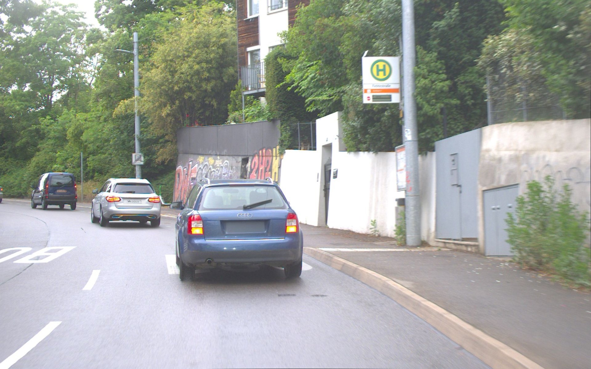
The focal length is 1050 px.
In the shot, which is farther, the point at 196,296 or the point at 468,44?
the point at 468,44

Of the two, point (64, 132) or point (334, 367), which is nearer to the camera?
point (334, 367)

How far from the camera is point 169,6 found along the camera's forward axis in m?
63.5

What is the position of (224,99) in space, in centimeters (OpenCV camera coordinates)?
(-328, -384, 4998)

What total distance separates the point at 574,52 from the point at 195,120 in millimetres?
36892

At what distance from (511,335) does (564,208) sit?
5.19m

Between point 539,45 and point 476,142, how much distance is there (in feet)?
10.2

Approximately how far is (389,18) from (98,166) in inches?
1837

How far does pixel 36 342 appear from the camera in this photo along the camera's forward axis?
9.51 meters

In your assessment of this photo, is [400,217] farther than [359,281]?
Yes

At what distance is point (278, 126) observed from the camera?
35.7 meters

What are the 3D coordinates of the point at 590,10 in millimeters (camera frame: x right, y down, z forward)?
(3610, -2061, 12812)

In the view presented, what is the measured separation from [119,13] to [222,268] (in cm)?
5363

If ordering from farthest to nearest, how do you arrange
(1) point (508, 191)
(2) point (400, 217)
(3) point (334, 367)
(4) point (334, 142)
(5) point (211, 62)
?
(5) point (211, 62) → (4) point (334, 142) → (2) point (400, 217) → (1) point (508, 191) → (3) point (334, 367)

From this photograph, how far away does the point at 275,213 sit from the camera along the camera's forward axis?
13.8m

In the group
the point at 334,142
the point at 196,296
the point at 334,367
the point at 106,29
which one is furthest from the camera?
the point at 106,29

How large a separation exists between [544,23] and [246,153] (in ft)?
89.7

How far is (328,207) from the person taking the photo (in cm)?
2950

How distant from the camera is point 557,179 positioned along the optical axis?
1408 cm

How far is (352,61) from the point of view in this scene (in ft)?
78.7

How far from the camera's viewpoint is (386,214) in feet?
78.9

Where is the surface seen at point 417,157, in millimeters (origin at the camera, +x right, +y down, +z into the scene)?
(2350, -444, 19988)

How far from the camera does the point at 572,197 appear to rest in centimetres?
1314
